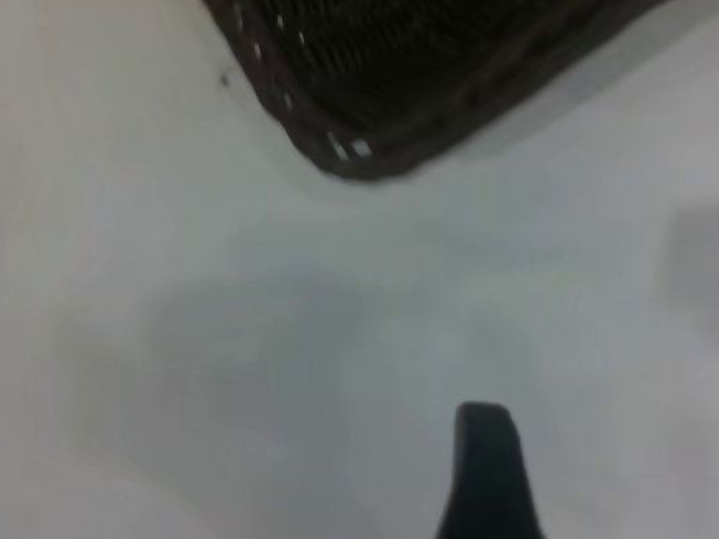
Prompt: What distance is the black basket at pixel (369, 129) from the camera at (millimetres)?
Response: ~253 mm.

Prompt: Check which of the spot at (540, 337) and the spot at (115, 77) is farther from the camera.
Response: The spot at (115, 77).

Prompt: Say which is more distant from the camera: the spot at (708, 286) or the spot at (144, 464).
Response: The spot at (144, 464).

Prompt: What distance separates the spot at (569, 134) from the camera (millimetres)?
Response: ~322 mm.

